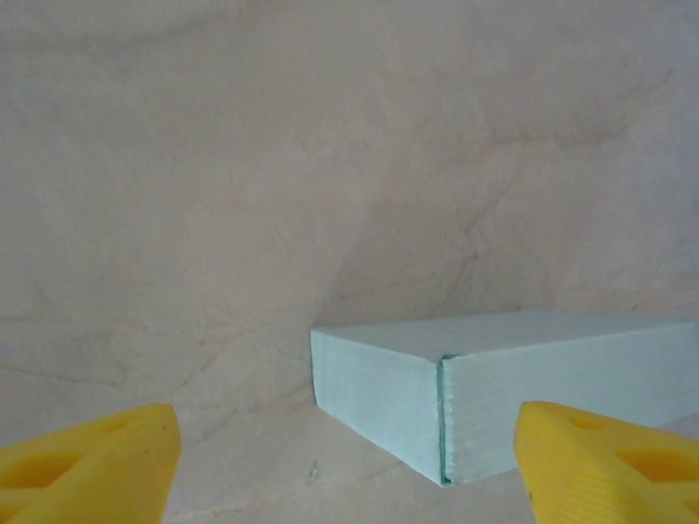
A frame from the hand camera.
Question: Estimate the distance between the camera and the surface at <470, 123>. Report lengths in cm. Leave out the unit.
Answer: 27.6

Question: Checking: how far is the surface at <496, 404> from my camera right now? Report lengths in cm. Leave out the unit.
Answer: 13.9

Question: whether the surface at <496, 74> is farther from the viewer than the surface at <348, 378>
(Y/N)
Answer: Y

Question: I want the one farther from the camera, the surface at <405, 56> or the surface at <21, 187>.
Answer: surface at <405, 56>

Question: Estimate the distance between the camera and the surface at <234, 81>. Report lengths in cm. Leave out the unit.
Answer: 20.9

Question: distance from the surface at <496, 404> to the surface at <470, 123>? Report lengths in cm. Leave out the unit.
Answer: 19.5

Question: The surface at <234, 81> and the surface at <348, 378>: distance? Report lengths in cm. Leave out the unit.
Answer: 15.2

